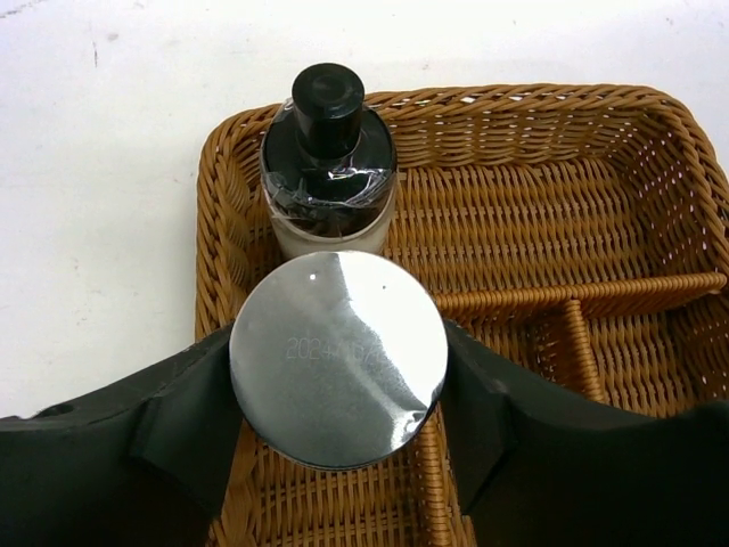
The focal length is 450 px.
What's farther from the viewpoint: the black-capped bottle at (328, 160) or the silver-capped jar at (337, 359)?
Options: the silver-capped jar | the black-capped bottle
the black-capped bottle
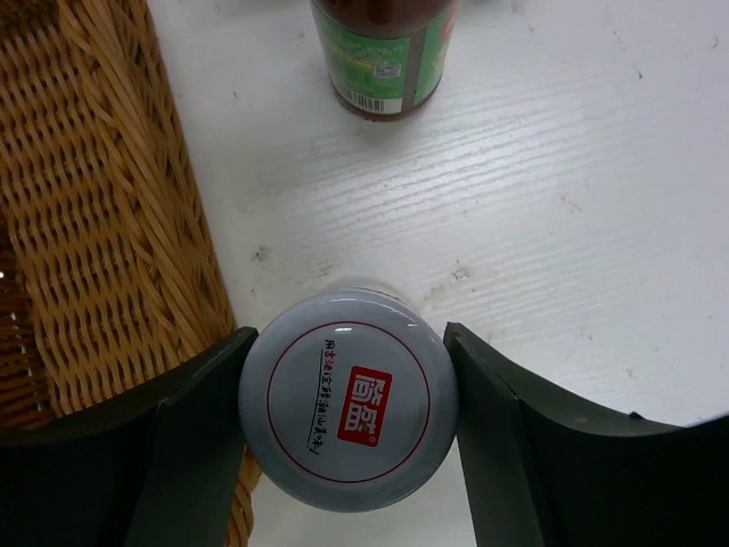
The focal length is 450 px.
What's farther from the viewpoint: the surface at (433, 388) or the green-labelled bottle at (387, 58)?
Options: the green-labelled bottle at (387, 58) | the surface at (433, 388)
the green-labelled bottle at (387, 58)
